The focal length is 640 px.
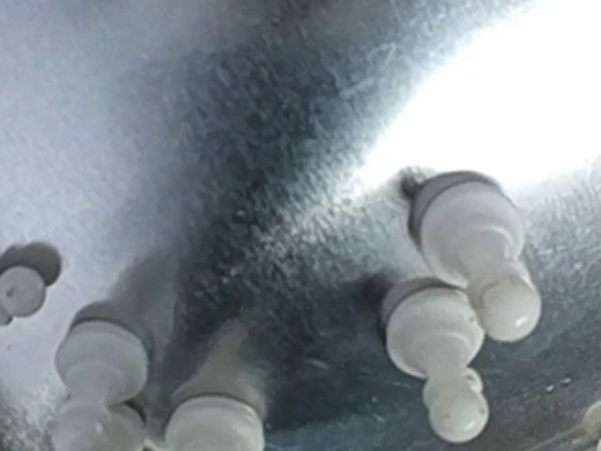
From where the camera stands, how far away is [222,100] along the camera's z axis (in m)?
0.084

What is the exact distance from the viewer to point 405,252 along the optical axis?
0.316 feet

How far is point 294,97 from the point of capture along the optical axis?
0.085 metres

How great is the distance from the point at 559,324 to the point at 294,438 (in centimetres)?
5.3

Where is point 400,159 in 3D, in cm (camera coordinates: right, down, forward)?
(1.4, -0.9, 8.9)

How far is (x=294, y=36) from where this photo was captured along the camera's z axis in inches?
3.17

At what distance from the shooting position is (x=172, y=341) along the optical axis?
0.104 metres

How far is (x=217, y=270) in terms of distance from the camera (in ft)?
0.319

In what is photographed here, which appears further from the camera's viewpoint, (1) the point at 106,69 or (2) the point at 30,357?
(2) the point at 30,357

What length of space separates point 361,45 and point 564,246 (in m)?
0.047

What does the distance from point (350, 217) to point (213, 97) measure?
0.087 ft

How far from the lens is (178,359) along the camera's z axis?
106mm

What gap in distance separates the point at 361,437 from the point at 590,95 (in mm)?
72

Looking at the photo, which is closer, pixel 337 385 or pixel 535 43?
pixel 535 43

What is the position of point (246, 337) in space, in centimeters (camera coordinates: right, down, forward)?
(-0.9, 1.8, 10.3)

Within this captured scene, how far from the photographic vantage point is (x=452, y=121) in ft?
0.284

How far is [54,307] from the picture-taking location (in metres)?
0.100

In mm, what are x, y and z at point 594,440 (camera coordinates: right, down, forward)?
(63, 44, 120)

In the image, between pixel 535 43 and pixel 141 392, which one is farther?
pixel 141 392
